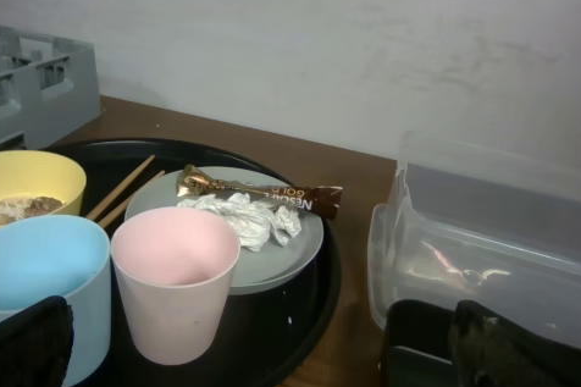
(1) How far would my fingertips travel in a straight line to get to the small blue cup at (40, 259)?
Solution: The small blue cup at (40, 259) is 200 millimeters away.
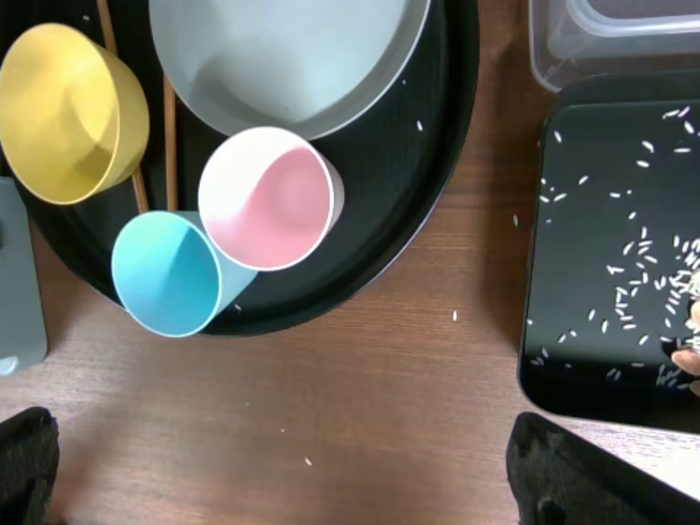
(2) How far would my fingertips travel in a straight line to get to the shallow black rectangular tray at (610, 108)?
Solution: The shallow black rectangular tray at (610, 108) is 284 millimeters away.
